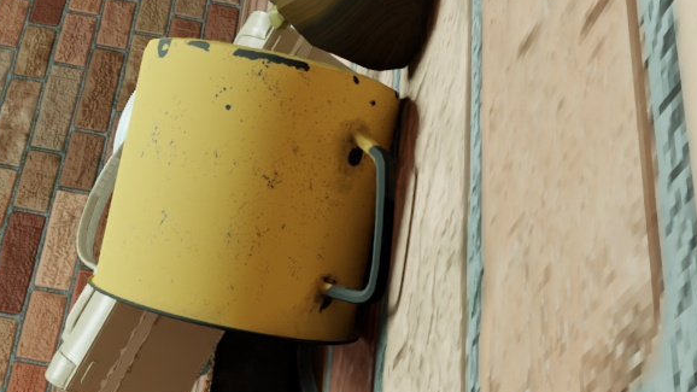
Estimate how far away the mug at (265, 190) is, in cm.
39.7
